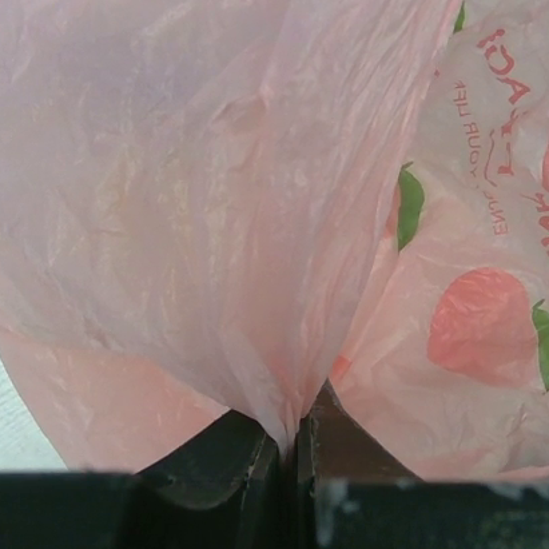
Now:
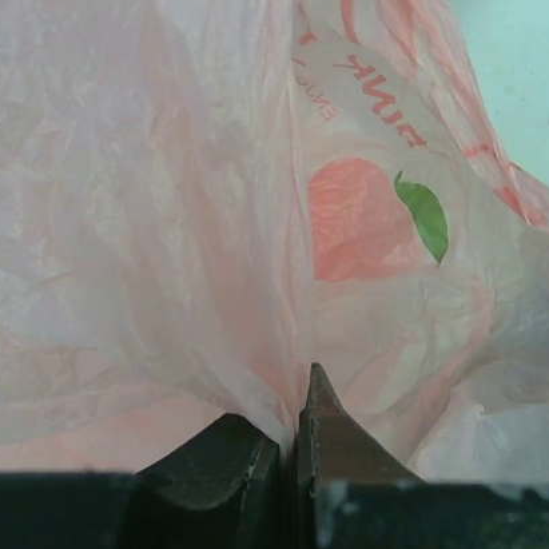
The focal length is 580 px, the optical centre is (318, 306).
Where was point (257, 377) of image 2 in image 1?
moved
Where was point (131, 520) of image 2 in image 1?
on the gripper
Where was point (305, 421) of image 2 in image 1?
on the gripper
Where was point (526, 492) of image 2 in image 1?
on the gripper
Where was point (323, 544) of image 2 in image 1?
on the gripper
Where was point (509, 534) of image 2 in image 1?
on the gripper
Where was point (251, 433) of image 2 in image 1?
on the gripper
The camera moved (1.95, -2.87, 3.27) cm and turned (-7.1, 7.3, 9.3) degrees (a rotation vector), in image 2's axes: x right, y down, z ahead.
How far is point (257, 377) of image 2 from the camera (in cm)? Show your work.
Match in image 1: it moved, so can't triangulate
Depth by eye ≈ 12.7 cm
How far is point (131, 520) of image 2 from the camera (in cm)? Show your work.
Match in image 1: it moves with the camera, so can't triangulate
Depth by eye ≈ 3.6 cm
